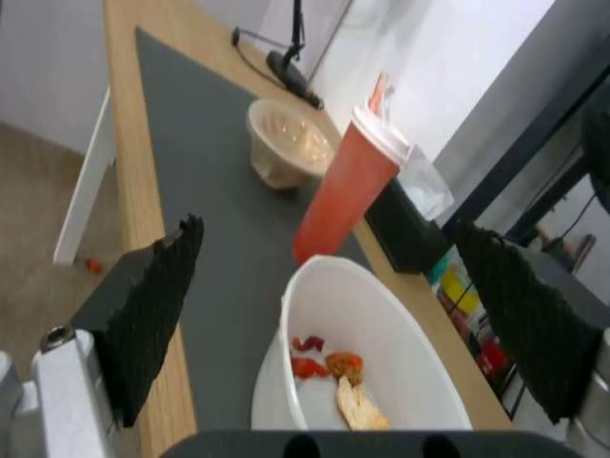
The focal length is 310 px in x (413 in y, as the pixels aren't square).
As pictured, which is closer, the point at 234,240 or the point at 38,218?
the point at 234,240

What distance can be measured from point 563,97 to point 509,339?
86.0cm

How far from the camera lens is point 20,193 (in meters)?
1.039

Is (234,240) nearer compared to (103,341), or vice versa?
(103,341)

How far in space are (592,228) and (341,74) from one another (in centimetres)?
228.6

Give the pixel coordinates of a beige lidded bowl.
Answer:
(286, 144)

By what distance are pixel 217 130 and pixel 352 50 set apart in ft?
2.173

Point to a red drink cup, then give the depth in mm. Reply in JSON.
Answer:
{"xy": [346, 182], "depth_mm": 402}

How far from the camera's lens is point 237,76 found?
28.86 inches

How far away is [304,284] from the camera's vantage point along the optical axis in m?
0.316

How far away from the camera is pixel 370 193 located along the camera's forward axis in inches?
15.82

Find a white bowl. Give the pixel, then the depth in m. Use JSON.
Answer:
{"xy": [361, 356], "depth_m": 0.391}

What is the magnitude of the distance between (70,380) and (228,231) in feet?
1.194

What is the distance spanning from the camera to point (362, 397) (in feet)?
1.210

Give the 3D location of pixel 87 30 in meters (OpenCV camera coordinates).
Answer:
(-0.779, -0.534, 1.089)

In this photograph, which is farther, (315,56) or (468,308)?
(315,56)

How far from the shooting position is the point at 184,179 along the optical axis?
0.424 meters

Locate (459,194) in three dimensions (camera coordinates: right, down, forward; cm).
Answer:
(47.1, -8.2, 94.3)

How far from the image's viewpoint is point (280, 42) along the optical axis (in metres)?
1.275

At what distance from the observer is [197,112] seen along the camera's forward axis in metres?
0.536
